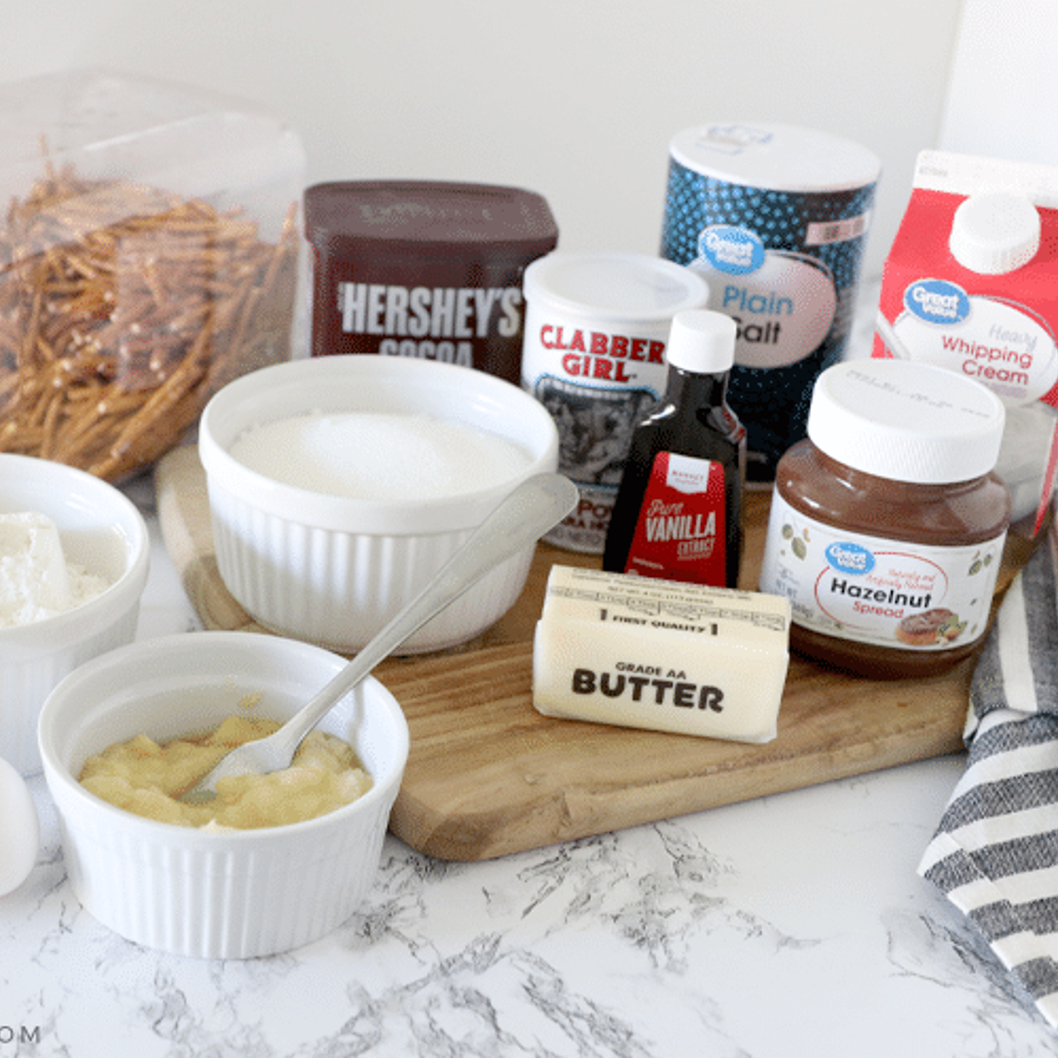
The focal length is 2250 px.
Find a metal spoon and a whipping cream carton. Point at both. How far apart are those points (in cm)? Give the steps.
Metal spoon: at (411, 618), depth ≈ 72.2 cm
Whipping cream carton: at (999, 299), depth ≈ 78.1 cm
Difference in the image plane ≈ 23.1 cm
Depth difference = 78.1 - 72.2 = 5.9 cm
Straight-line distance = √(difference in the image plane² + depth difference²) = √(23.1² + 5.9²) = 23.8 cm
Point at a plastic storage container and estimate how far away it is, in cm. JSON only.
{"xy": [3, 265], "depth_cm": 81.6}
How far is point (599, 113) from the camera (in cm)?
104.6
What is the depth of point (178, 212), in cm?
86.9
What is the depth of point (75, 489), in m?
0.772
